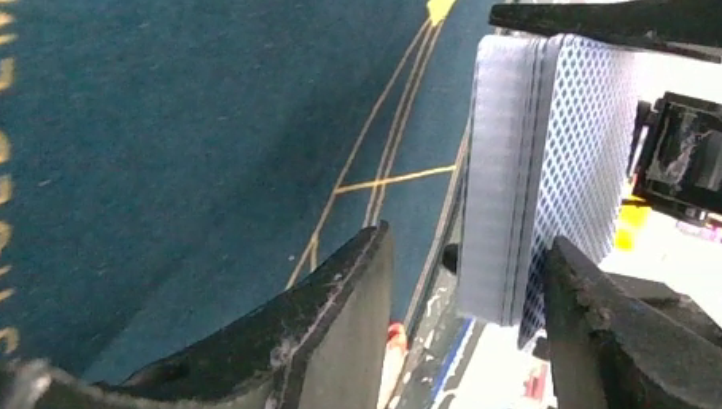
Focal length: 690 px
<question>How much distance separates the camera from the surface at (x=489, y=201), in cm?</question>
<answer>Close to 14.3 cm.</answer>
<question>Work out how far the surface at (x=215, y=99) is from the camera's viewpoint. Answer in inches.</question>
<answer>Roughly 5.4 in.</answer>
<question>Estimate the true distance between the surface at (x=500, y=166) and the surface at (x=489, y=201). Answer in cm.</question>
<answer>About 0.8 cm apart.</answer>
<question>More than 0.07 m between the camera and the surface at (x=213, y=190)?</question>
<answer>yes</answer>
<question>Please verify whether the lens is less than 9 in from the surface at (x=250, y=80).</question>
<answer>yes</answer>
